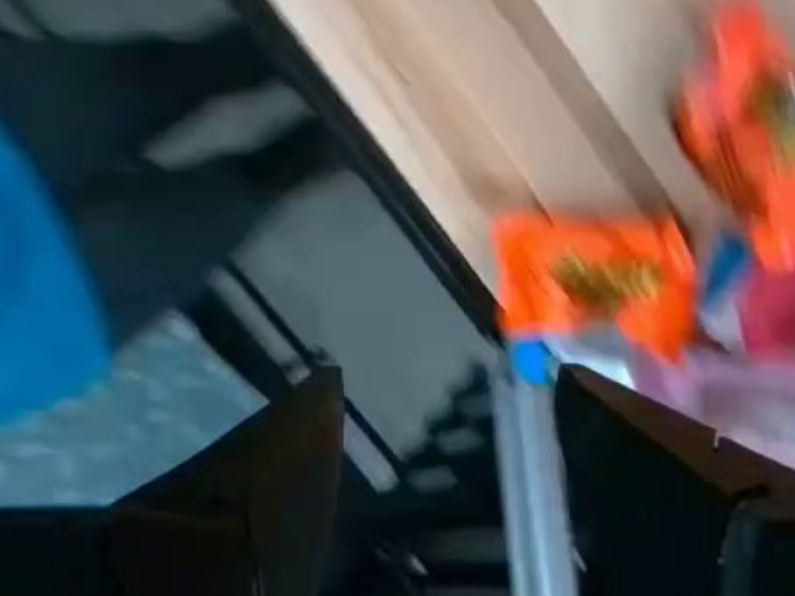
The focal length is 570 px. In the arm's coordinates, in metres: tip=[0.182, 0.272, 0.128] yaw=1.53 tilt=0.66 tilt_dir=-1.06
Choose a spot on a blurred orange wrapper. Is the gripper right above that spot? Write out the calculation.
Blurred orange wrapper: pixel (591, 288)
Going straight down, the gripper lands at: (656, 136)
Offset right in the picture ≈ -0.004 m
Offset up in the picture ≈ -0.052 m
Picture right, in the arm's axes = (cos(yaw), sin(yaw)) = (cos(1.53), sin(1.53)) = (0.041, 0.999)
Picture up, in the arm's axes = (-sin(yaw), cos(yaw)) = (-0.999, 0.041)
Move = offset right × picture right + offset up × picture up = -0.004 × (0.041, 0.999) + (-0.052) × (-0.999, 0.041) = (0.052, -0.006) m
Target = tip + move = (0.182, 0.272) + (0.052, -0.006) = (0.234, 0.266) m
Length of the move = √(0.052² + (-0.006)²) = 0.052 m
Lined up (within 0.02 m)? 0.052 ≥ 0.02, so no
